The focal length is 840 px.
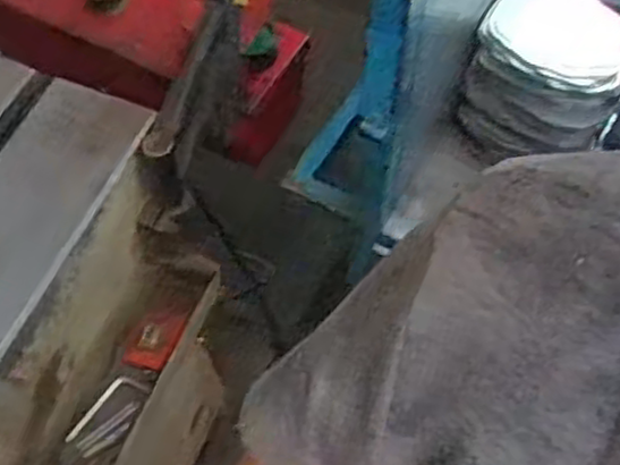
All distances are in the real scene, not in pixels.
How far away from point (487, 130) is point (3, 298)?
0.583m

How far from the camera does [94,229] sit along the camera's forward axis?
0.728 metres

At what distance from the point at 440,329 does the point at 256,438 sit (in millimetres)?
161

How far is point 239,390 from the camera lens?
1.631 m

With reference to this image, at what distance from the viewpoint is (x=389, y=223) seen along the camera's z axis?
3.334 ft

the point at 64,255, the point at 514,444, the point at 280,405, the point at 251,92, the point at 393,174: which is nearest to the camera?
the point at 514,444

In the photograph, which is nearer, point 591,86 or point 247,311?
point 591,86

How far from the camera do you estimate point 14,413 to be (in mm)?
676

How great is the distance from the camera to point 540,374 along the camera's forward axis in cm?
23.4

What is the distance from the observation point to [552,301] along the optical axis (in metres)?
0.236

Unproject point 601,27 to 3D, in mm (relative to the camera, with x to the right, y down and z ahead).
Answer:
(330, -231, 965)

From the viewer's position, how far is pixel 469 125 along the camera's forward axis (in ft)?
3.321

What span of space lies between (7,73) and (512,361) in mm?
686

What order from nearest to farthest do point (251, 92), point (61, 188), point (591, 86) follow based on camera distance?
point (61, 188)
point (591, 86)
point (251, 92)

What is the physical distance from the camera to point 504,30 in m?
0.963

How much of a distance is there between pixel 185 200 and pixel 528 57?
42.2 centimetres

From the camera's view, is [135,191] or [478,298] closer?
[478,298]

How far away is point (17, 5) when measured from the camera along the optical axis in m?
1.238

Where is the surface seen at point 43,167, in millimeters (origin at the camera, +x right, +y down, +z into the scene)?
(-240, -59, 757)

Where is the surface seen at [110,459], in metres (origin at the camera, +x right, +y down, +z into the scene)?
(-0.205, 0.234, 0.855)

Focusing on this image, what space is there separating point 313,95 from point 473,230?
0.949 m

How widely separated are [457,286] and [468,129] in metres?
0.786

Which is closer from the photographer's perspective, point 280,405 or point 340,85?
point 280,405
